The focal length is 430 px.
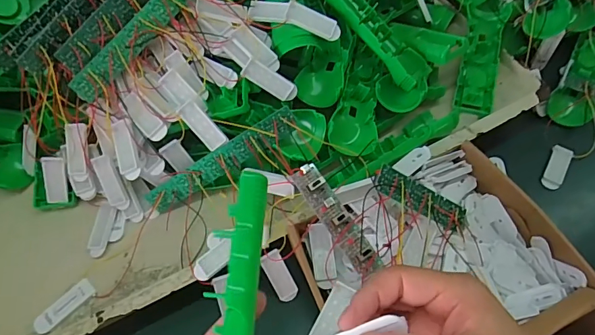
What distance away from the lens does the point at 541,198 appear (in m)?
0.466

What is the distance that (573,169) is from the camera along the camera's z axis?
1.516 feet

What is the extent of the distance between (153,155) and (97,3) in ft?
0.470

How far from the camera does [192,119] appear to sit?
1.293 feet

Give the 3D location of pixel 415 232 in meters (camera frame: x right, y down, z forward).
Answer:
(0.103, 0.056, 0.374)

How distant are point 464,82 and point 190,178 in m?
0.310

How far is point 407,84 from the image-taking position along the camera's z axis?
16.59 inches

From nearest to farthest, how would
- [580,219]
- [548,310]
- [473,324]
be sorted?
1. [473,324]
2. [548,310]
3. [580,219]

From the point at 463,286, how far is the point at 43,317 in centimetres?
36.0

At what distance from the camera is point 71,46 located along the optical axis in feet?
1.253

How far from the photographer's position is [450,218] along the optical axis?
387 millimetres

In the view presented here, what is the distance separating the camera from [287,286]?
1.351 feet

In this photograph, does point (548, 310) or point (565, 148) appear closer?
point (548, 310)

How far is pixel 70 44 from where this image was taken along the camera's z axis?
0.381m

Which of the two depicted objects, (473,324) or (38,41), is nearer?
(473,324)

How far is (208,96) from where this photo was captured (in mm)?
407

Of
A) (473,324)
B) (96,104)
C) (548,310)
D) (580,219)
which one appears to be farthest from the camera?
(580,219)

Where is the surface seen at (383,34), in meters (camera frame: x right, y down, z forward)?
(0.089, -0.137, 0.442)

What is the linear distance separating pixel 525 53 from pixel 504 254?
230mm

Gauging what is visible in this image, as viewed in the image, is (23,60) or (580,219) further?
(580,219)

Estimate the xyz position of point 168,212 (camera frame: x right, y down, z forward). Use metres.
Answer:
(-0.128, 0.045, 0.426)

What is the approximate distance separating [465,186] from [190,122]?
0.895 ft

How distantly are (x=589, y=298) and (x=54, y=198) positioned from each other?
1.616ft
